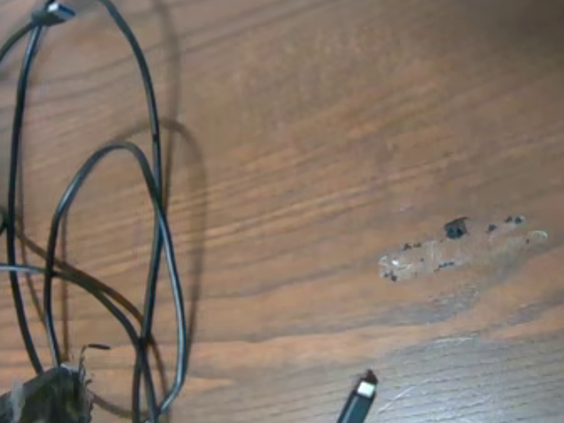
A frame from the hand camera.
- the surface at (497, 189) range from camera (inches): 9.8
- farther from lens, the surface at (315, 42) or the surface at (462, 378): surface at (315, 42)
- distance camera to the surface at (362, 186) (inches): 11.1
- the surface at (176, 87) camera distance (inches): 13.4
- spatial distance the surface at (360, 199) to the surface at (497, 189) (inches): 2.7
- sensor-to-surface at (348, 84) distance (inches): 11.4
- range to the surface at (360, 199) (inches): 11.0
